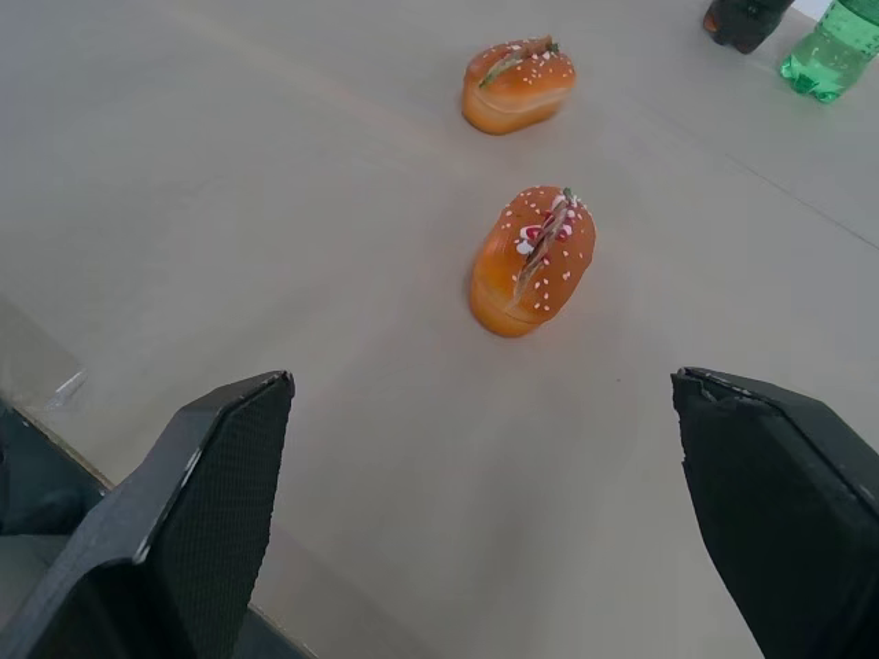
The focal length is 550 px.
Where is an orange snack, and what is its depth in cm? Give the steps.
Position in the image: (536, 254)
Endpoints: (490, 330), (572, 192)
Size in the image = √((572 - 490)² + (330 - 192)²) = 161 px
True size ≈ 7.2 cm
Distance from the camera = focal length × true size / size in the image = 550 × 7.2 / 161 = 24.6 cm
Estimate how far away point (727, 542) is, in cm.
8.0
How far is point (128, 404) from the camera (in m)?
0.18
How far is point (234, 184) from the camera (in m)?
0.24
